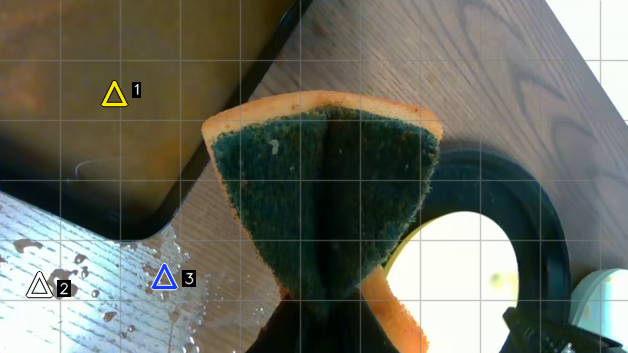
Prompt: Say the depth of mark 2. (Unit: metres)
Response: 0.215 m

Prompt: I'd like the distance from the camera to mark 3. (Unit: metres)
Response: 0.244 m

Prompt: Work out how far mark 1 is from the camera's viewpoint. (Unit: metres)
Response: 0.221 m

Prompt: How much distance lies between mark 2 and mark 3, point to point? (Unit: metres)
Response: 0.072 m

